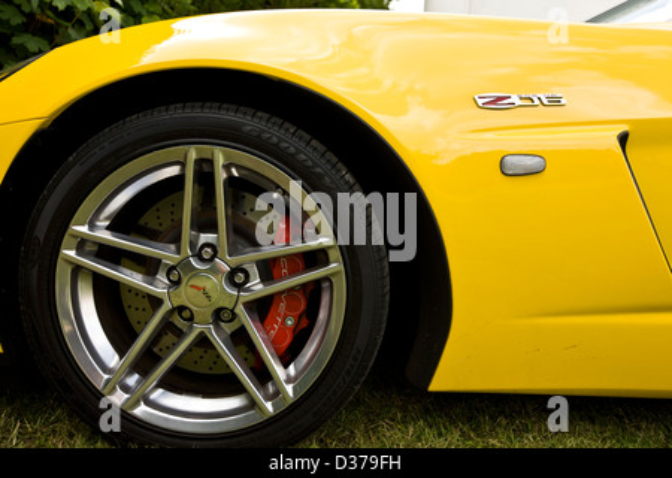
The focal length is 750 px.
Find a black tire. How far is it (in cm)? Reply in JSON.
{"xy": [124, 283], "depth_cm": 132.2}
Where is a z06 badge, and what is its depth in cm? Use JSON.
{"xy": [518, 100], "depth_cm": 125.6}
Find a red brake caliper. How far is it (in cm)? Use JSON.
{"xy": [287, 299], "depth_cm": 138.8}
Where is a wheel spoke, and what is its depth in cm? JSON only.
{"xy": [127, 244], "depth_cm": 130.8}
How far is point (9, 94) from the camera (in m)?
1.319
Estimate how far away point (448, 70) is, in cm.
127.4
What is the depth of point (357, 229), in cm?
128.5
